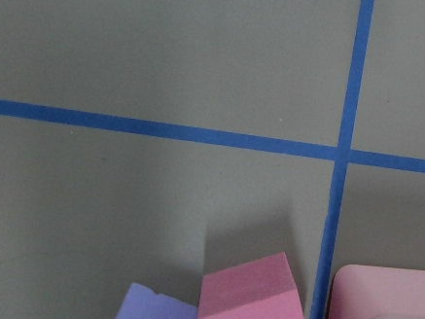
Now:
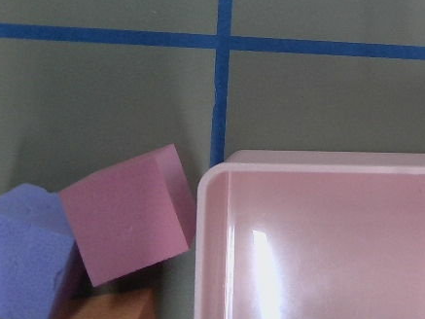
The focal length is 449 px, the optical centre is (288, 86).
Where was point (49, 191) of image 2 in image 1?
[156, 292]
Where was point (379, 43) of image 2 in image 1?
out of view
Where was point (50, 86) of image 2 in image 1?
[168, 184]
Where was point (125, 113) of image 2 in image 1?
[240, 217]
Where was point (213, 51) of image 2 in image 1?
[332, 162]
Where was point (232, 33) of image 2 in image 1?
[353, 147]
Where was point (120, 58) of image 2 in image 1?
[241, 163]
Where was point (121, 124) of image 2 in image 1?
[234, 228]
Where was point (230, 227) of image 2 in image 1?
out of view
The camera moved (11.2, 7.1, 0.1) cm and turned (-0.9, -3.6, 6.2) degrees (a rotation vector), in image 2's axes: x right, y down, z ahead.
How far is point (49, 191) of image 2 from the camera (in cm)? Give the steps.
In image 1: (156, 292)
Lens distortion: small
Without the rotation = (156, 292) rotated by (0.9, 3.6, -6.2) degrees = (209, 292)
Shift in x = 209 - 49 = 160 px
Pixels from centre = 209 - 288 = -79 px
Depth = (focal length * move right - pixels from centre * move ahead) / shift = (449 * 11.2 - (-79) * 0.1) / 160 = (5028.8 - (-7.9)) / 160 = 5036.7 / 160 = 31.5 cm
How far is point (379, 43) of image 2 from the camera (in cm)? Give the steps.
In image 1: out of view, so can't triangulate
Depth by eye ≈ 33.2 cm
